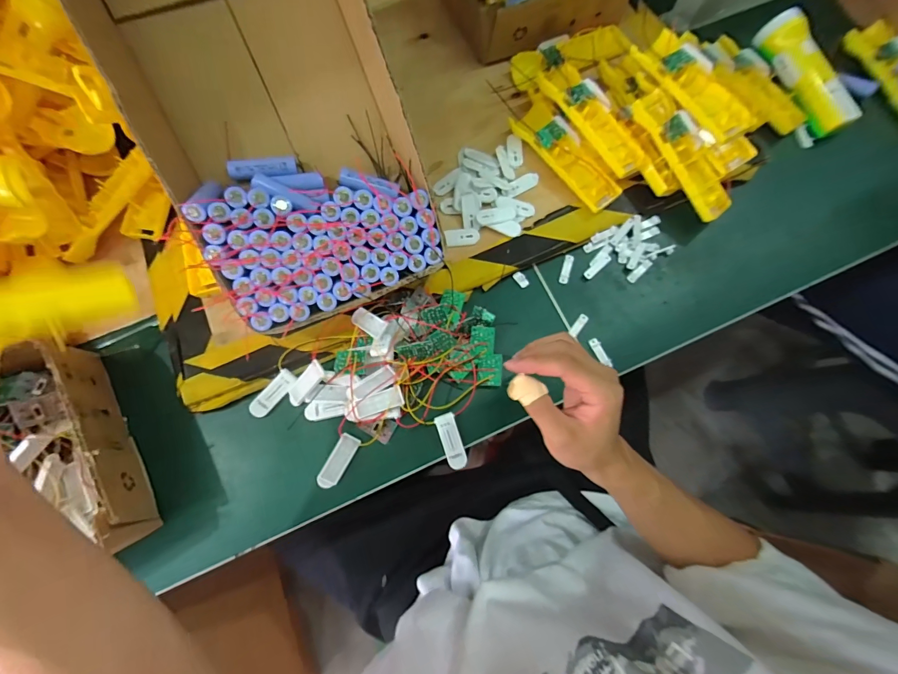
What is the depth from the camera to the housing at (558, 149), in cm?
47.0
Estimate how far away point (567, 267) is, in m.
0.454
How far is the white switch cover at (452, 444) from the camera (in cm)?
40.4
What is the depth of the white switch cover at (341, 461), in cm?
39.6
